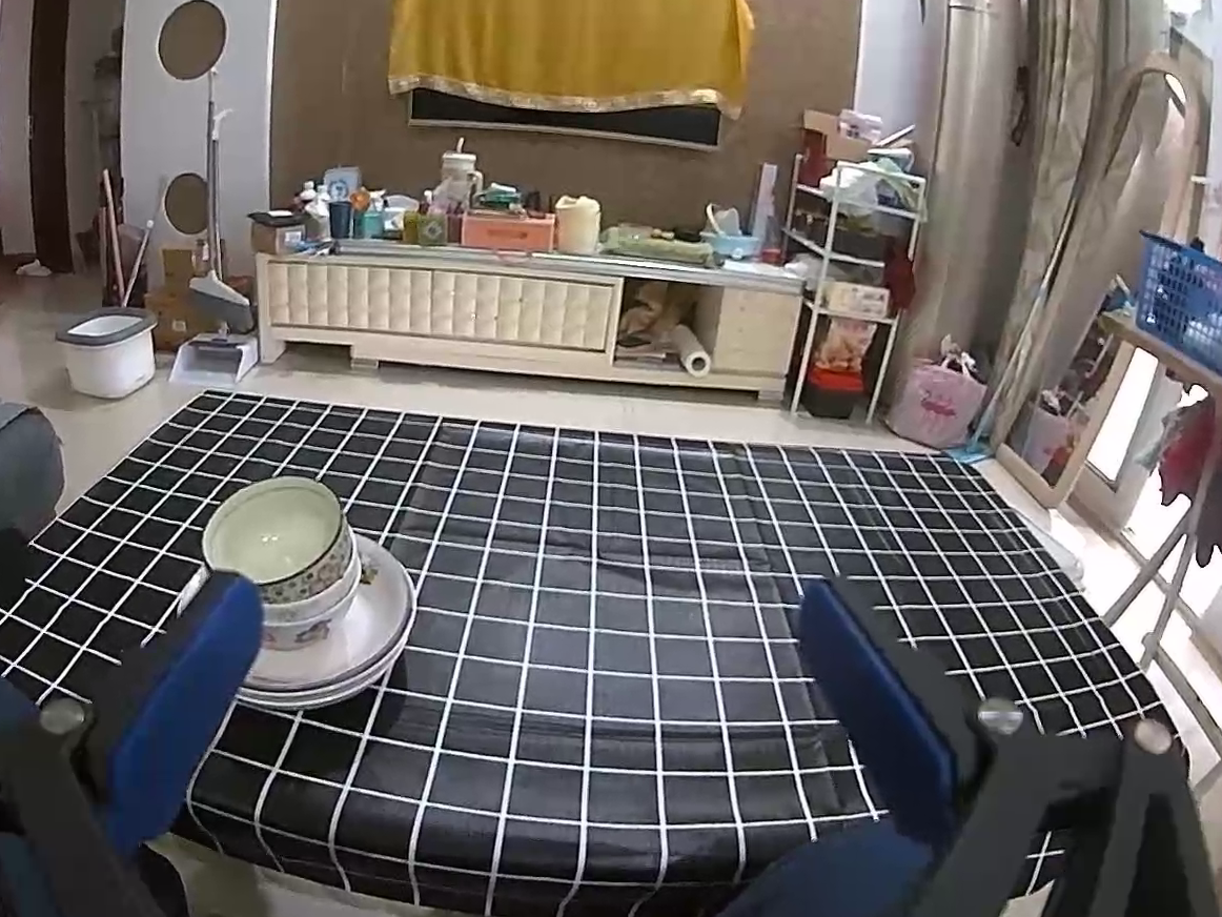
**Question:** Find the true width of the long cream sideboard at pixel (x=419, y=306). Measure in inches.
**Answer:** 15.0 inches

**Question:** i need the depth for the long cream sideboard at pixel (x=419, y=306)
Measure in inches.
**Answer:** 77.4 inches

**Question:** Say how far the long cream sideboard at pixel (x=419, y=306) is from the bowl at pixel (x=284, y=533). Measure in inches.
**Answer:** 63.2 inches

